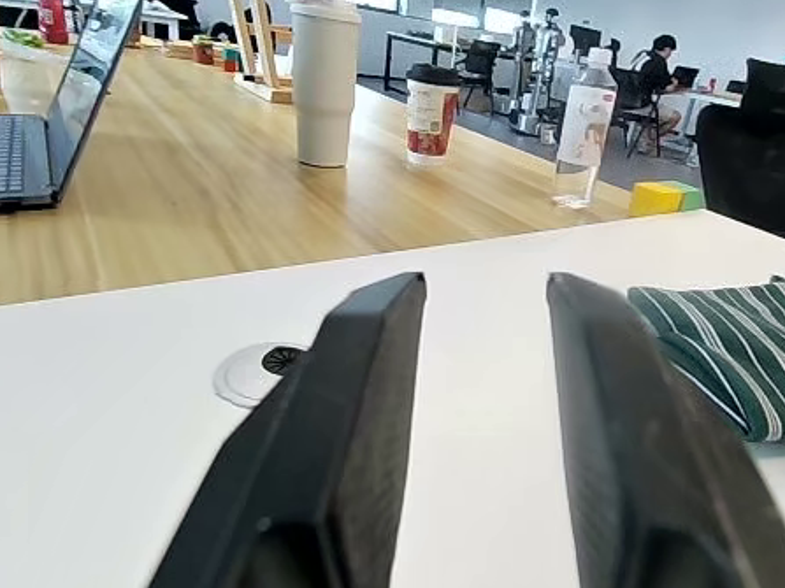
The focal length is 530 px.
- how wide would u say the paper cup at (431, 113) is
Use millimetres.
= 68
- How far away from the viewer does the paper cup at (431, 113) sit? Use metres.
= 0.75
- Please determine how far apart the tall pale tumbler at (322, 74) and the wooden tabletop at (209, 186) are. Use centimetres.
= 19
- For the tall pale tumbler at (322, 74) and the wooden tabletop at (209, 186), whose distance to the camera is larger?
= tall pale tumbler
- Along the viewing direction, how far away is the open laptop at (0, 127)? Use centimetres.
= 57
